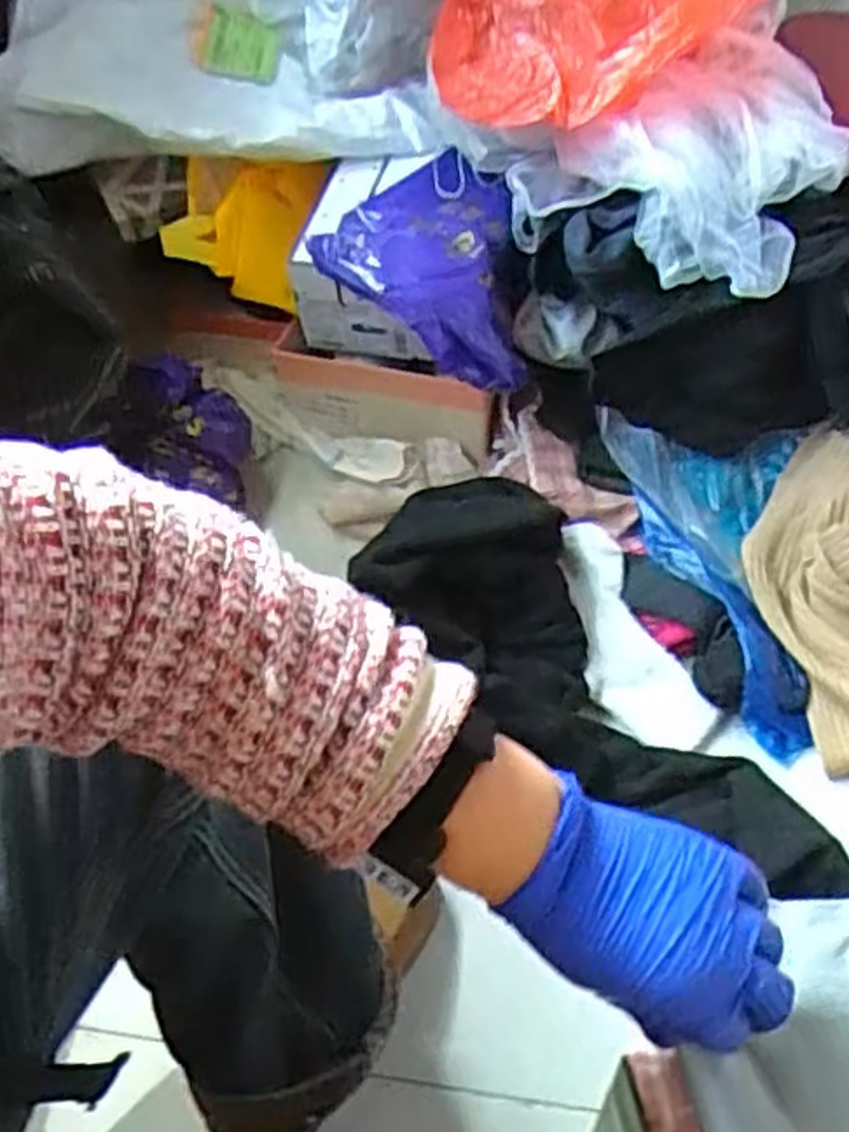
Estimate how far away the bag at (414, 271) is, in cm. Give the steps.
Edge pixels: (448, 150), (449, 376)
Actual size: about 23.7 cm
Apparent size = sqrt((449 - 448)^2 + (376 - 150)^2) = 226 px
Focal length: about 980 px
Distance from the camera = focal length * actual size / apparent size = 980 * 23.7 / 226 = 102.8 cm
